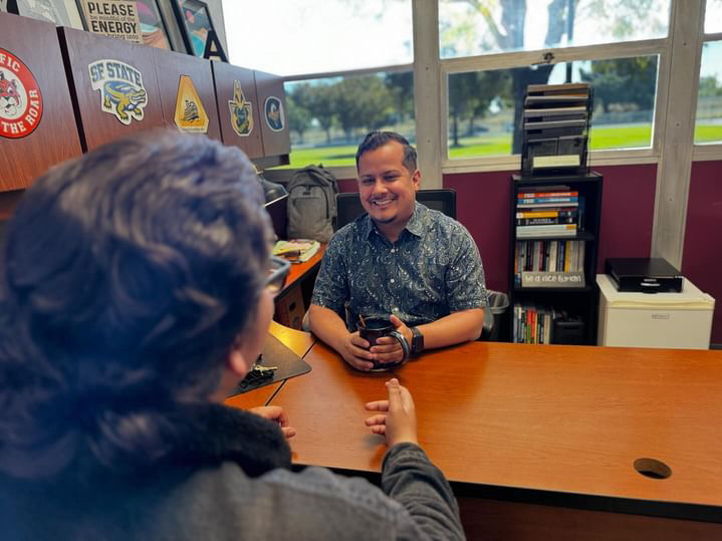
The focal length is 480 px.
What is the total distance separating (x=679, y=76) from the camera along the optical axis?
8.84 ft

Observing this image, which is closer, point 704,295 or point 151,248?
point 151,248

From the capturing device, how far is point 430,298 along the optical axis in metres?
1.70

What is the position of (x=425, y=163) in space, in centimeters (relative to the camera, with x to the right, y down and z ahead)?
(43, -71, 316)

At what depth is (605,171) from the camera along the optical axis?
2.92 metres

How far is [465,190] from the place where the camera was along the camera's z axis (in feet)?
10.3

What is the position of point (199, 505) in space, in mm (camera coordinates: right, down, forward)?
(-149, 216, 439)

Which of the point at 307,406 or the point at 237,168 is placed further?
the point at 307,406

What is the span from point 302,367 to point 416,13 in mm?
2497

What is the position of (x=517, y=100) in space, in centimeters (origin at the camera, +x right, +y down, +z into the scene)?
(100, -109, 306)

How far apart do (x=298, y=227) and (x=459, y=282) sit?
65.7 inches

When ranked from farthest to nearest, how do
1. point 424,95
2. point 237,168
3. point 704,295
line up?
point 424,95, point 704,295, point 237,168

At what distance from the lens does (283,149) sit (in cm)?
324

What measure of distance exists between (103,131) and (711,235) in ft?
10.6

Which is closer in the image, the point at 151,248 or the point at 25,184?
the point at 151,248

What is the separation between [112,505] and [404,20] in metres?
3.20

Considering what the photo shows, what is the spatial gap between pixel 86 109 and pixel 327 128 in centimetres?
212

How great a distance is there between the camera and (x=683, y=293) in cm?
249

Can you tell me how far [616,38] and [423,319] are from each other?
2253 millimetres

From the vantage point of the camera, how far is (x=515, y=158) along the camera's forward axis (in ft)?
9.99

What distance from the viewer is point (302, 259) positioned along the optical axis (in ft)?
8.67

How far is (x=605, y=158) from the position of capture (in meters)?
2.89

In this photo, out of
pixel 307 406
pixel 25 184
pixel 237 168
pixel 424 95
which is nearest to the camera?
pixel 237 168
